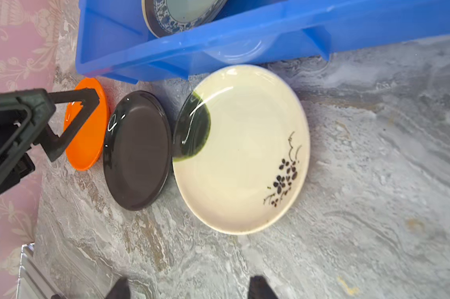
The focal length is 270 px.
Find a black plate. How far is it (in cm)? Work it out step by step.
Location: (137, 153)
Edges: (136, 91), (138, 209)
Apparent size = sqrt((138 - 136)^2 + (209 - 91)^2) = 118 px
Physical size: about 14.7 cm
Distance from the camera = focal length * physical size / apparent size = 270 * 14.7 / 118 = 33.6 cm
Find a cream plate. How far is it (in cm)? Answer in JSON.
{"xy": [242, 131], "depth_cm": 26.7}
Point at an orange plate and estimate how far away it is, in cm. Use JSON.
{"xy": [84, 150], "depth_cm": 46.0}
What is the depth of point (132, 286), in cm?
36.6
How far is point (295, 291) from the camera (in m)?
0.224
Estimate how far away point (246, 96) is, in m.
0.263
